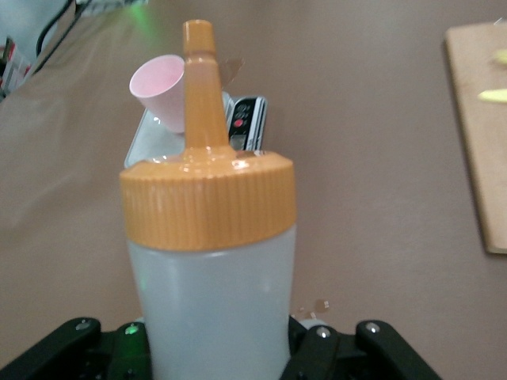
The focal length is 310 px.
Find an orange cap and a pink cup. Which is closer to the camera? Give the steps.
Orange cap: at (211, 197), depth ≈ 8.0 cm
Pink cup: at (155, 85), depth ≈ 40.7 cm
Compare the depths: 8.0 < 40.7
Closer: orange cap
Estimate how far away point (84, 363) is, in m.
0.096
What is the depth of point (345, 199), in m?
0.380
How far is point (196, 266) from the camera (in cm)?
8.2
